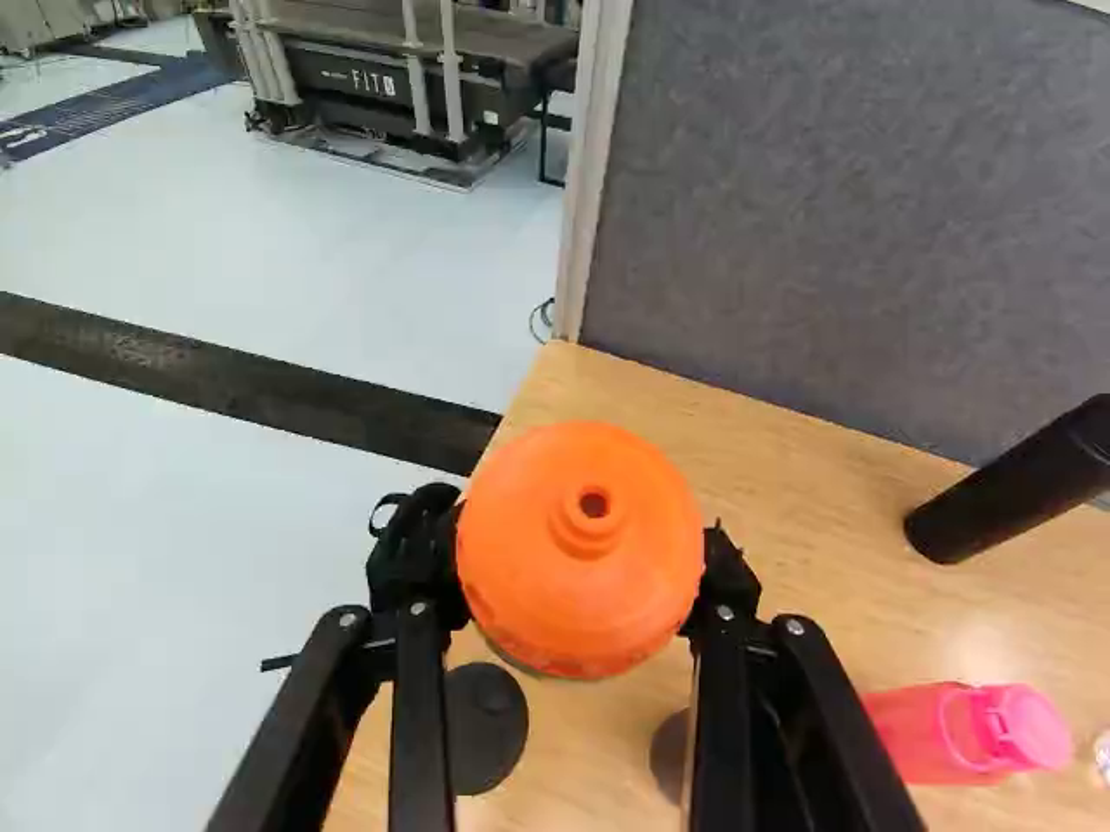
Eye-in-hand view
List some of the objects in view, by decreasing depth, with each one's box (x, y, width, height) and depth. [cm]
1. black treadmill: [198, 0, 380, 161]; 192.5 cm
2. gray partition panel: [583, 0, 527, 461]; 43.5 cm
3. pink bottle: [862, 681, 212, 104]; 25.3 cm

